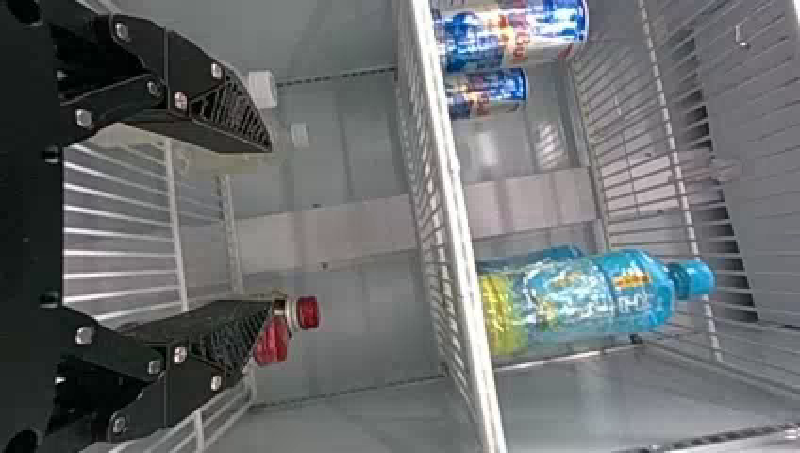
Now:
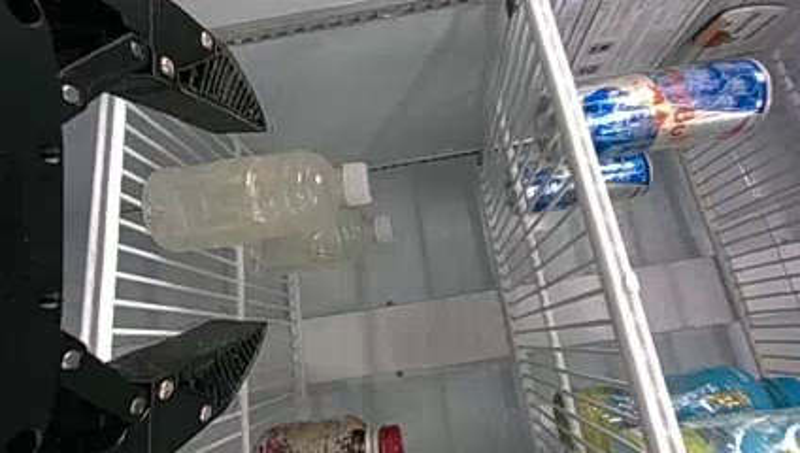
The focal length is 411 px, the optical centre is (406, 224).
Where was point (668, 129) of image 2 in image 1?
[511, 50]
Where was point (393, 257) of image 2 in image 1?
[318, 165]
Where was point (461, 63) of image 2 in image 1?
out of view
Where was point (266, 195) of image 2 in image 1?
hidden
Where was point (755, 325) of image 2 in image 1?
[611, 221]
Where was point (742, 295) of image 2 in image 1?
[605, 197]
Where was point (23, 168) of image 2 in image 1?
on the gripper
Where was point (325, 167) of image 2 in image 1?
hidden
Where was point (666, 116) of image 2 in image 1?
[509, 39]
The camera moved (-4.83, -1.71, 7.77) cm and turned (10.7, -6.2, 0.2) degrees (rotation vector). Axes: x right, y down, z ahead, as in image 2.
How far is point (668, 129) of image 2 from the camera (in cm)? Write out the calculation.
Match in image 1: (511, 50)
Lens distortion: small
With the camera's turn undone = (511, 50) rotated by (-10.7, 6.2, -0.2) degrees = (552, 130)
Parallax in x = 552 − 668 = -116 px
Pixels from centre = 552 − 406 = 146 px
Depth = (focal length × move right − pixels from centre × move ahead) / parallax = (411 × (-4.83) − 146 × 7.77) / (-116) = (-1985.13 − 1134.42) / (-116) = -3119.55 / (-116) = 26.9 cm
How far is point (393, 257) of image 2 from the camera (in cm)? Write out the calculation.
Match in image 1: (318, 165)
Lens distortion: small
With the camera's turn undone = (318, 165) rotated by (-10.7, 6.2, -0.2) degrees = (364, 243)
Parallax in x = 364 − 393 = -29 px
Pixels from centre = 364 − 406 = -42 px
Depth = (focal length × move right − pixels from centre × move ahead) / parallax = (411 × (-4.83) − (-42) × 7.77) / (-29) = (-1985.13 − (-326.34)) / (-29) = -1658.79 / (-29) = 57.2 cm
